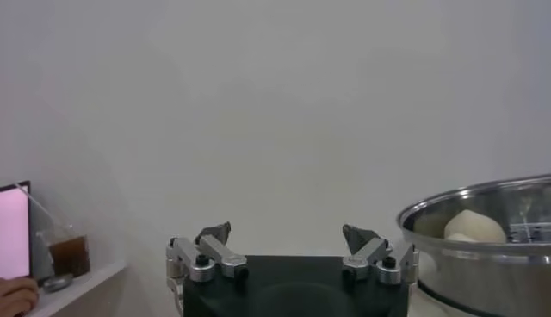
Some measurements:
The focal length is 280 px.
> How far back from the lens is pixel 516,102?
I'd estimate 0.68 m.
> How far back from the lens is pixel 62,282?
I'd estimate 0.59 m.
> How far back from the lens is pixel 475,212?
I'd estimate 0.46 m.
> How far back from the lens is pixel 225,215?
I'd estimate 0.72 m.
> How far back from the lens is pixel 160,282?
I'd estimate 0.73 m.
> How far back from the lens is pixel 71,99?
I'd estimate 0.74 m.
